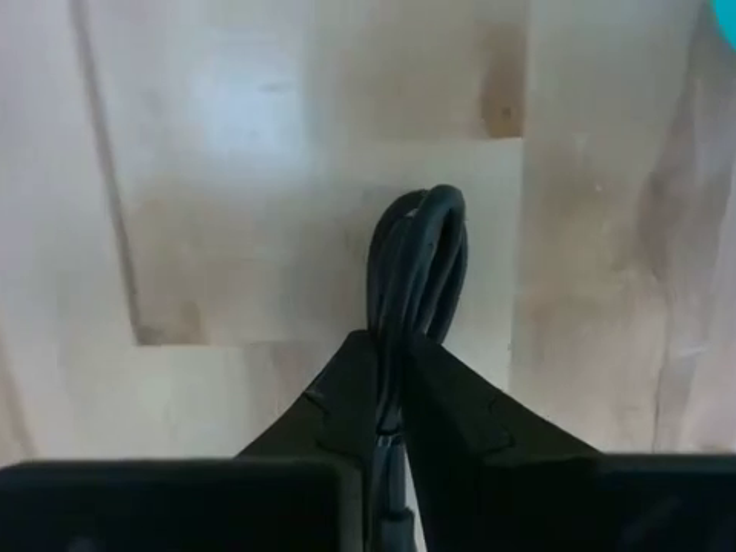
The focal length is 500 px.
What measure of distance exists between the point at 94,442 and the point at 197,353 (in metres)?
0.039

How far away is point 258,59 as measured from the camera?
0.095 metres

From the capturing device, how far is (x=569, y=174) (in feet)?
0.342

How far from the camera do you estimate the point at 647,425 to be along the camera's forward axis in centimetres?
12.6

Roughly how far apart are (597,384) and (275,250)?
8.2 cm

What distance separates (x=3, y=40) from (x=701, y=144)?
141mm

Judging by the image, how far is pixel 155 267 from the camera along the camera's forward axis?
10.8cm

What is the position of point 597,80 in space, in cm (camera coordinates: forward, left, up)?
(9.8, -4.5, 3.8)

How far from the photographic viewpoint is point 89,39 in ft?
0.305

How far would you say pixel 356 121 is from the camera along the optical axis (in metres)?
0.100

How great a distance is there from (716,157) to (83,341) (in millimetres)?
144

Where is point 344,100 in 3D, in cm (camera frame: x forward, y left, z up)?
(9.8, 0.5, 3.5)

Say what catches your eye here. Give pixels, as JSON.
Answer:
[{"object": "coiled black cable", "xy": [420, 261]}]

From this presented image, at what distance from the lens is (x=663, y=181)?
105mm

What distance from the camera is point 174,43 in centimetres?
9.3
